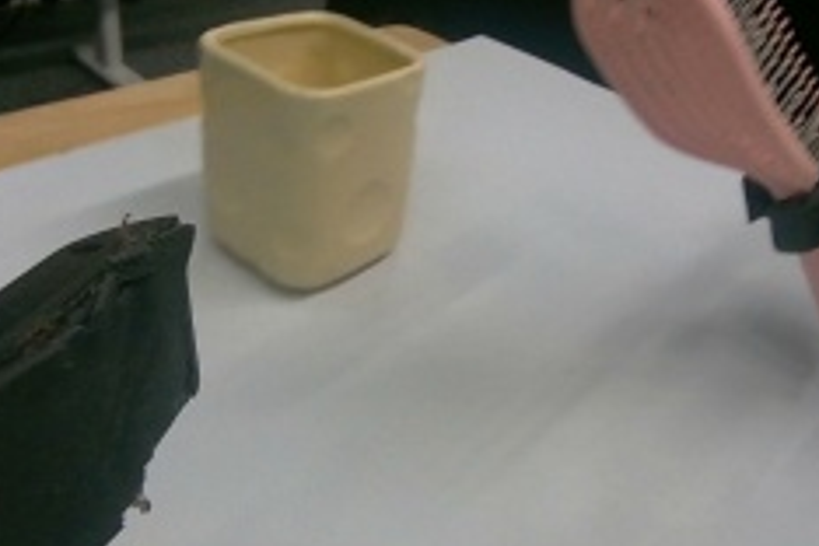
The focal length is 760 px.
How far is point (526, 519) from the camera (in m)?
0.29
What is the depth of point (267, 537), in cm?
26.3
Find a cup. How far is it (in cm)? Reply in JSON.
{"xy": [274, 194], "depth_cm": 33.8}
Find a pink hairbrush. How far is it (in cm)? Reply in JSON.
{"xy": [680, 22], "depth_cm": 24.5}
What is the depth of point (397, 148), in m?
0.36
